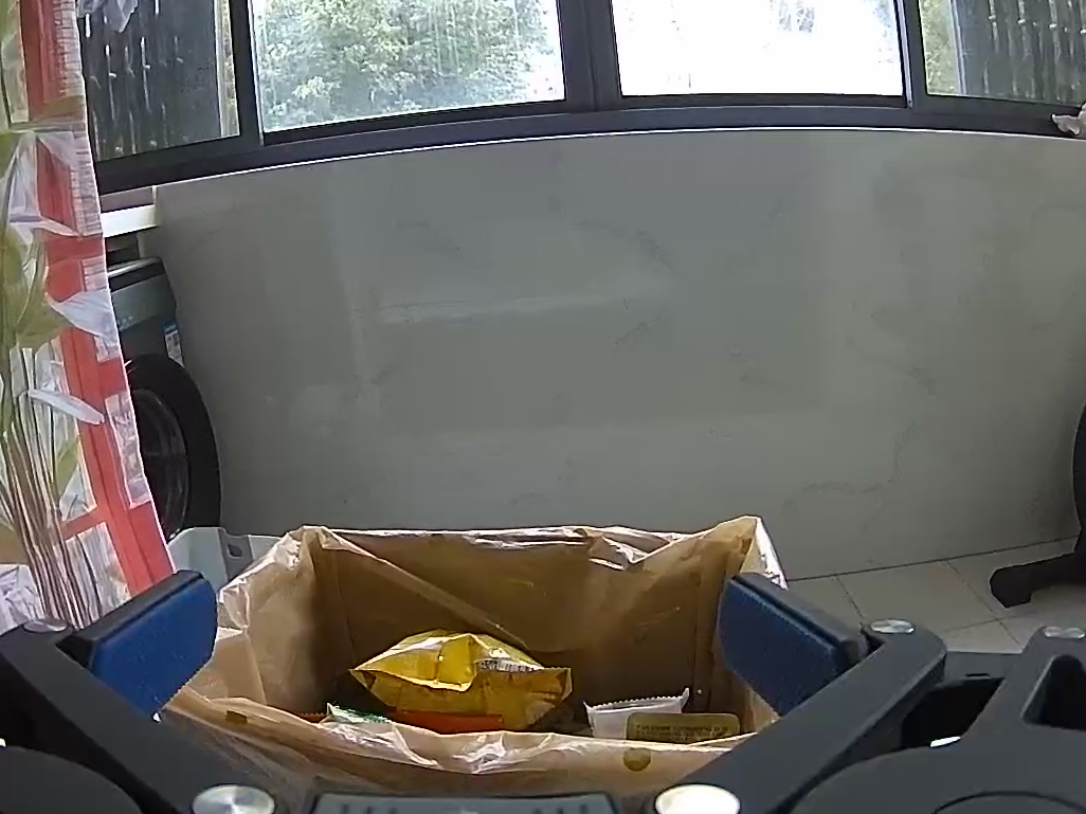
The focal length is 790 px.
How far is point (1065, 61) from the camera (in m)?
1.422
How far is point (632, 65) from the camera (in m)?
1.516
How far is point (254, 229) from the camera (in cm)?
152.4
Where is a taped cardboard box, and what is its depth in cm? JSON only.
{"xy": [618, 606], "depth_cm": 44.6}
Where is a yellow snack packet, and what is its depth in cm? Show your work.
Pixel: (430, 673)
Opposite edges: (369, 660), (569, 694)
Apparent size = √((569 − 369)² + (694 − 660)²) = 203 px
Physical size ≈ 11.3 cm
Depth = focal length × physical size ÷ apparent size = 790 × 11.3 ÷ 203 = 44.0 cm
